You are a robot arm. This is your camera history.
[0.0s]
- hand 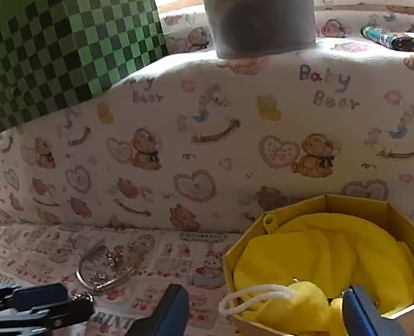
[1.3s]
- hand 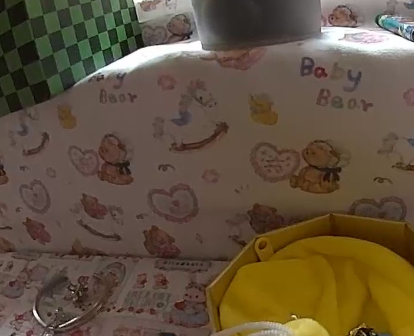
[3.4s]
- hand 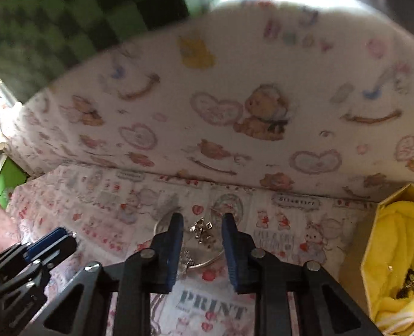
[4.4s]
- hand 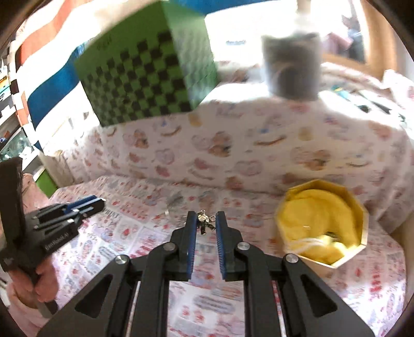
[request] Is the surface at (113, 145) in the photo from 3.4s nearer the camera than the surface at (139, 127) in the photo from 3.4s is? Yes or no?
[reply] No.
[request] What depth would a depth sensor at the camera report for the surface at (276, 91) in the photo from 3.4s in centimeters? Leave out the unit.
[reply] 7.5
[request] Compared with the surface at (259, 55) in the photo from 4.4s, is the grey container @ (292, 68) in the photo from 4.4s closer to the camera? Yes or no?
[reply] Yes.
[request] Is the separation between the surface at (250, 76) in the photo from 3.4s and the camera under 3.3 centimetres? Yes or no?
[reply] No.
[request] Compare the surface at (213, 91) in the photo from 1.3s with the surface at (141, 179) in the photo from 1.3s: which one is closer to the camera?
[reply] surface at (213, 91) in the photo from 1.3s
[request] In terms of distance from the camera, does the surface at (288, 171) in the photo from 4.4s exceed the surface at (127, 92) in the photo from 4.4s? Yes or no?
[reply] Yes.
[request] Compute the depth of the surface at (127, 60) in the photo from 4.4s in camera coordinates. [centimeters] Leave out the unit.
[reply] 12.3
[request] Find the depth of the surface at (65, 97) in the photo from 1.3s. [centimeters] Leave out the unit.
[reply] 22.7
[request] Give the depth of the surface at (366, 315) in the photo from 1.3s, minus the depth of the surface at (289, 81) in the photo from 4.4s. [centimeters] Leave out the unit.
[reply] 2.4
